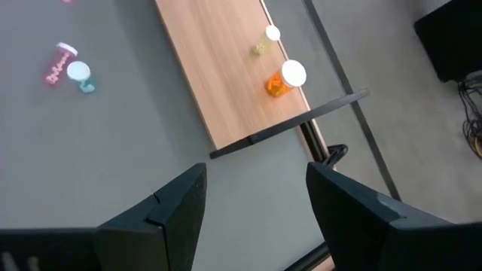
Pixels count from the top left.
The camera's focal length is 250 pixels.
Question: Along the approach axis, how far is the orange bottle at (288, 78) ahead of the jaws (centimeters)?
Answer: 29.3 centimeters or so.

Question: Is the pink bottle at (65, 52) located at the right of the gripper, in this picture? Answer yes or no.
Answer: No

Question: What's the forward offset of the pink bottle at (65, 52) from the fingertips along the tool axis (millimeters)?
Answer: Approx. 296 millimeters.

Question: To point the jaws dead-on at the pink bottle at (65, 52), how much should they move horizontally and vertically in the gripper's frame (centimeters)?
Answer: You'd move 27.6 centimeters to the left and 4.3 centimeters up.

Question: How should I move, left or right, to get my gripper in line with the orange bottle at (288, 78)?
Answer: The answer is right.

